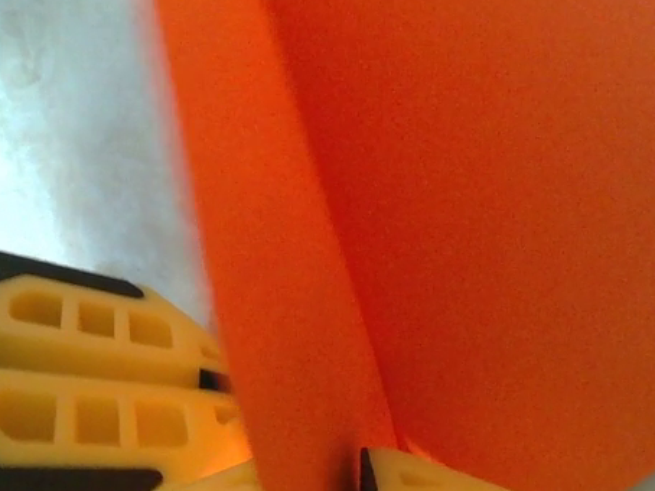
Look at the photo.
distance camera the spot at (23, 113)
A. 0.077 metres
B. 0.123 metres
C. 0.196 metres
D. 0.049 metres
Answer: C
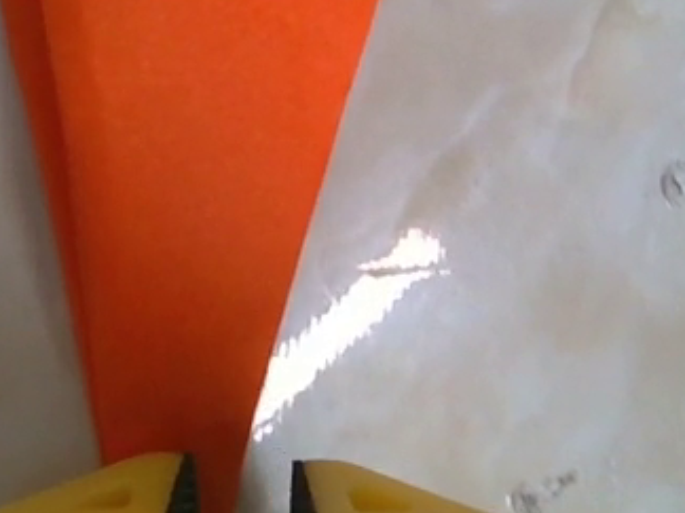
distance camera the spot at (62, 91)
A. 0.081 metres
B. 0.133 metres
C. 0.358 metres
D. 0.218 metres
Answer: A
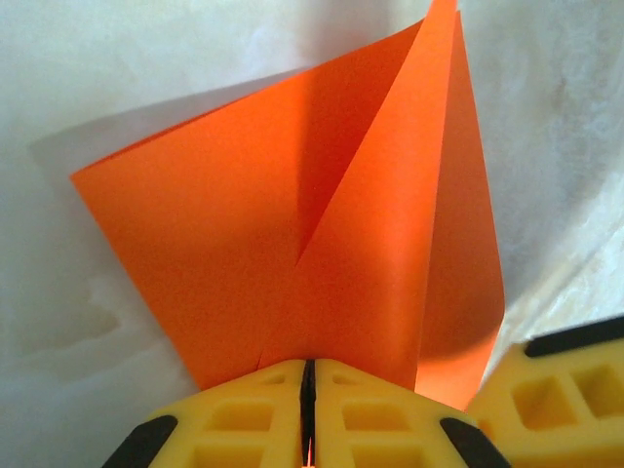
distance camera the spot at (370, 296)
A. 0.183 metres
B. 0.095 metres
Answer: B
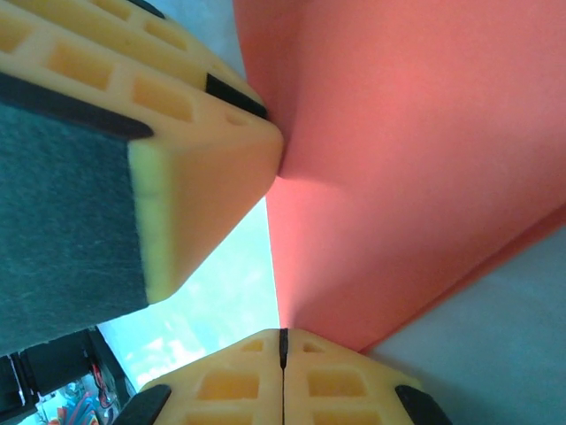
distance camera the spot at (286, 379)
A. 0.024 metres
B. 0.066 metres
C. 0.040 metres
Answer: B
